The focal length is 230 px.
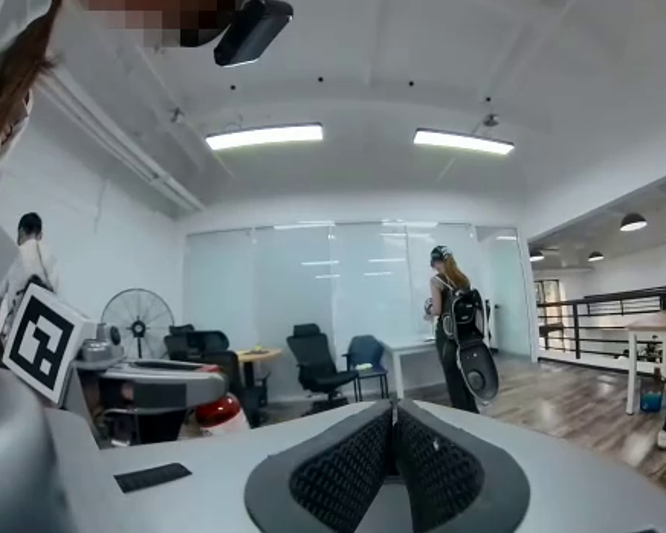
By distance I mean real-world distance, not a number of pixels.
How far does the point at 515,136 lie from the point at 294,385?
4687 millimetres

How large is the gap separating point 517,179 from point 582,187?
4.573 feet

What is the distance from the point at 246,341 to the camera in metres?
2.99

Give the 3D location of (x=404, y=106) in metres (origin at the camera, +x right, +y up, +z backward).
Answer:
(0.739, 1.943, -2.415)

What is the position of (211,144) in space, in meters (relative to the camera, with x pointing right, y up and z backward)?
(-1.307, 1.263, -2.296)

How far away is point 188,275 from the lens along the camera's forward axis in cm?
328.7

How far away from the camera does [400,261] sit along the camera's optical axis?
10.143 feet

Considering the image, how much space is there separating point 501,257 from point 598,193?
71.86 inches

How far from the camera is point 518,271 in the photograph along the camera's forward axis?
2.92 meters

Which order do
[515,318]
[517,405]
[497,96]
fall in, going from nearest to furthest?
[517,405] < [497,96] < [515,318]

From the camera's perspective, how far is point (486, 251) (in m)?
3.35

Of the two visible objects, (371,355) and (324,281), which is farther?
(324,281)

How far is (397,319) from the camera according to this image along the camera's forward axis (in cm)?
292.2

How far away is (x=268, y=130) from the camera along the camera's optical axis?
7.146 feet

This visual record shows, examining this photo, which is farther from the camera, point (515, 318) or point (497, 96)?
point (515, 318)

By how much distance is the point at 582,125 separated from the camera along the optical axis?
1.63 meters

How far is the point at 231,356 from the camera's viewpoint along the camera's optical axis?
1.45 m

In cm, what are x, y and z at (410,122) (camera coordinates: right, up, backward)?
(93.1, 196.1, -275.9)

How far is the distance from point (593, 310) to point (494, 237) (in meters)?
2.21

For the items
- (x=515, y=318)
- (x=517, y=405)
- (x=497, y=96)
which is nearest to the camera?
(x=517, y=405)

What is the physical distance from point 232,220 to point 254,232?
40.9cm

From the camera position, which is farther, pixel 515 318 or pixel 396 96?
pixel 515 318

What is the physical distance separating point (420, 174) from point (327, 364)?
9.965ft
